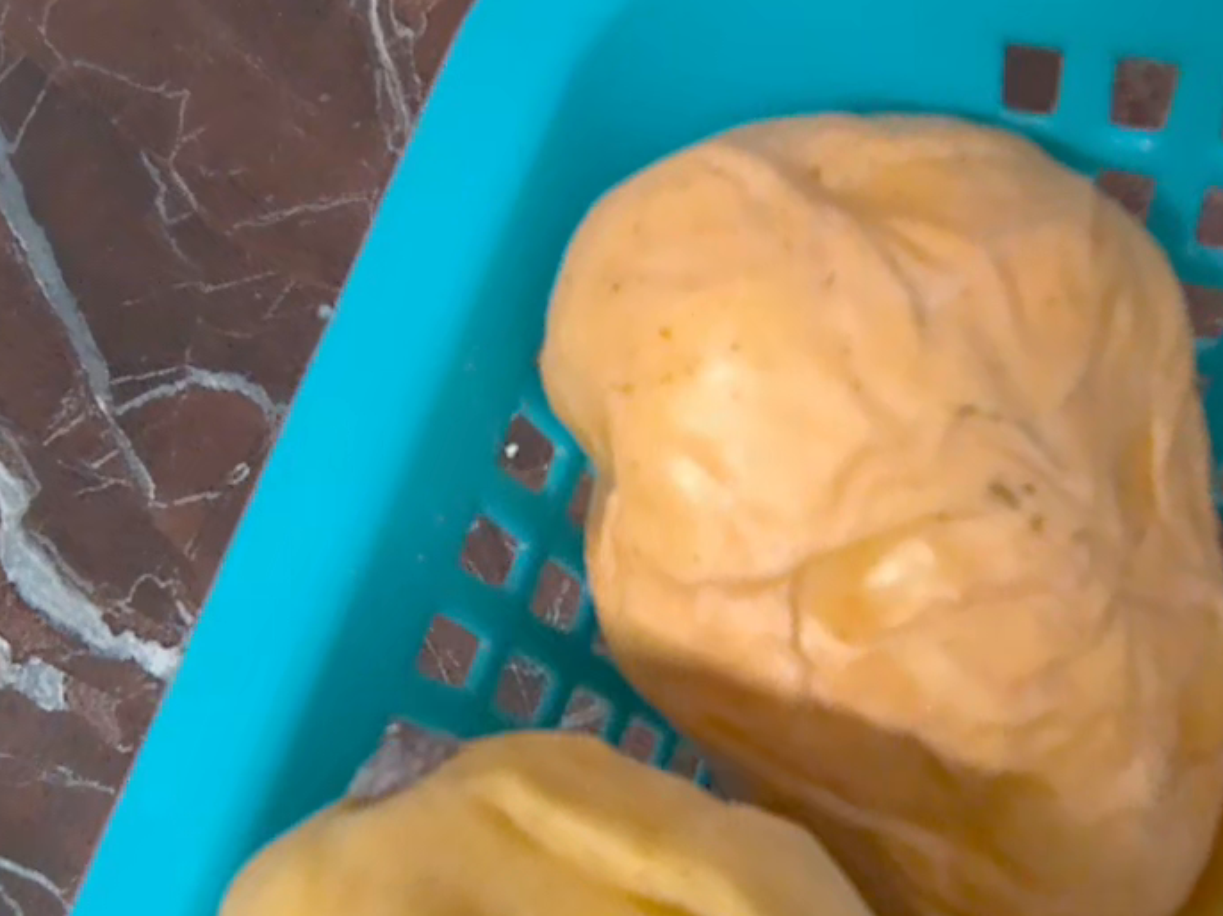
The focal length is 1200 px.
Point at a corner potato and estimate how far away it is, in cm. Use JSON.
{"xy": [865, 360], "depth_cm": 9.9}
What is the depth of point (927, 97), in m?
0.127
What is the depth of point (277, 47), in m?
0.280
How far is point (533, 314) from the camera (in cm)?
12.3
